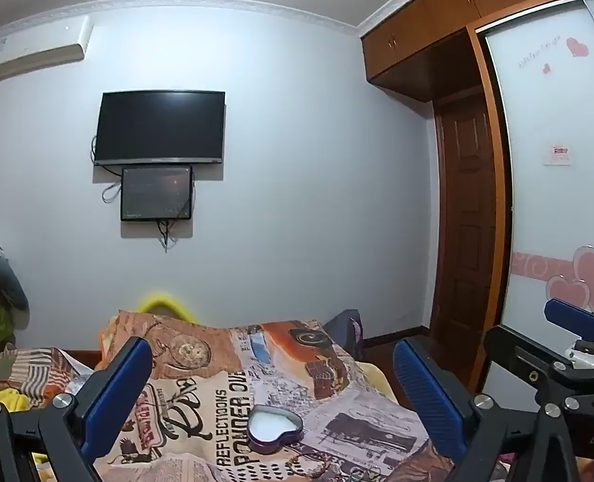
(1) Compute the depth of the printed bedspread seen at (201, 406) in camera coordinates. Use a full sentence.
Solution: Measured from the camera, the printed bedspread seen at (201, 406) is 0.48 m away.
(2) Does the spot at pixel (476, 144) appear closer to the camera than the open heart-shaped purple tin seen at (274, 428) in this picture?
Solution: No.
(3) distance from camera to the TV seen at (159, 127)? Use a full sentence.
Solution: Measured from the camera, the TV seen at (159, 127) is 1.36 m away.
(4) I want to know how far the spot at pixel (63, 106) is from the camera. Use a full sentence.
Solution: In this image, the depth of the spot at pixel (63, 106) is roughly 1.15 m.
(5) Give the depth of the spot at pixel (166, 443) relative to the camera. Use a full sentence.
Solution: From the lens, the spot at pixel (166, 443) is about 0.35 m away.
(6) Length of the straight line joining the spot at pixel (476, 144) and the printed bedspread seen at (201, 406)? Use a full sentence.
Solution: The segment joining the spot at pixel (476, 144) and the printed bedspread seen at (201, 406) has a length of 2.27 m.
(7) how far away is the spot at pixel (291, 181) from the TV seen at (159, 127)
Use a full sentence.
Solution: Going straight from the TV seen at (159, 127) to the spot at pixel (291, 181) covers 0.85 m.
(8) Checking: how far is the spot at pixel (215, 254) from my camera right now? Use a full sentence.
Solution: The spot at pixel (215, 254) is at a depth of 1.60 m.
